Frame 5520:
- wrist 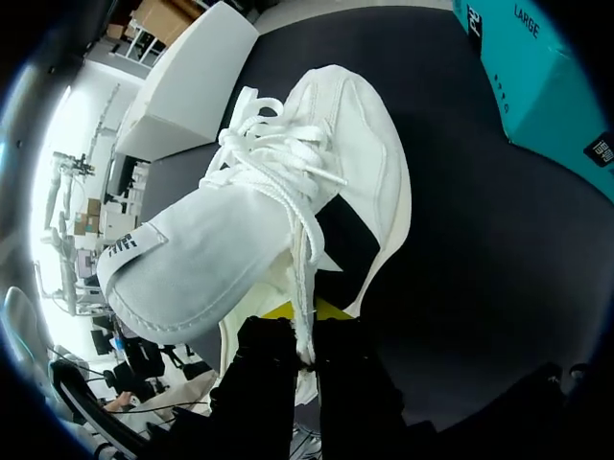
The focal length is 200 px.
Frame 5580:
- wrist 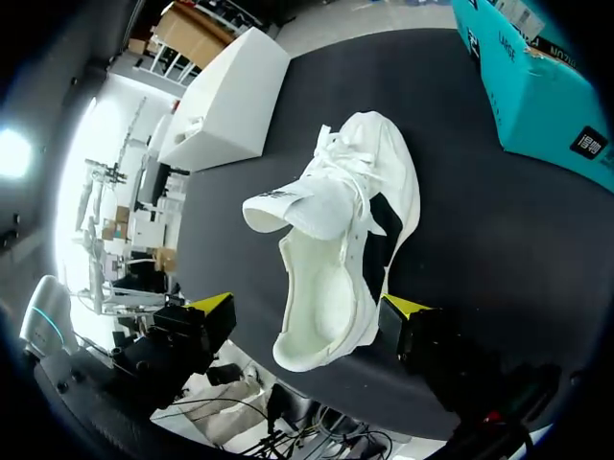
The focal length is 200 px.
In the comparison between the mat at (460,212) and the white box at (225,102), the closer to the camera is the mat.
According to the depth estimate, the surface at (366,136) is nineteen centimetres from the camera.
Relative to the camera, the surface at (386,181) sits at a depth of eighteen centimetres.
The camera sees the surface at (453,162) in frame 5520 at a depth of fourteen centimetres.
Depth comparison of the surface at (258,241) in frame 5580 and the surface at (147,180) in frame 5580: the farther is the surface at (147,180) in frame 5580.
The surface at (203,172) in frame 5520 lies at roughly thirty-one centimetres from the camera.
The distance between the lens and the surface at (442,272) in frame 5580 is eighteen centimetres.
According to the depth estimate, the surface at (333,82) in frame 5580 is thirty-one centimetres from the camera.
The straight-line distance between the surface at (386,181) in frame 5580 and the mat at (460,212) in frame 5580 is ten centimetres.
